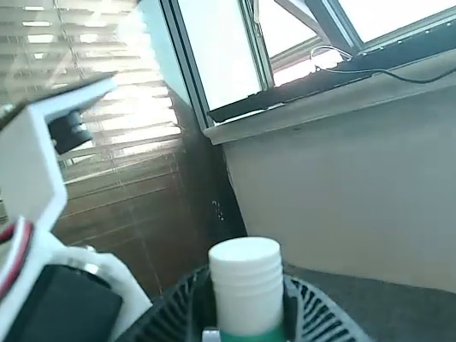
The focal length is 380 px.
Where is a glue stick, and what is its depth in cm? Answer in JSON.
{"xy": [245, 265], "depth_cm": 10.8}
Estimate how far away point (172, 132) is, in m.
0.61
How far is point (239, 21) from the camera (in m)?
0.62
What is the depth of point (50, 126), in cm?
12.7
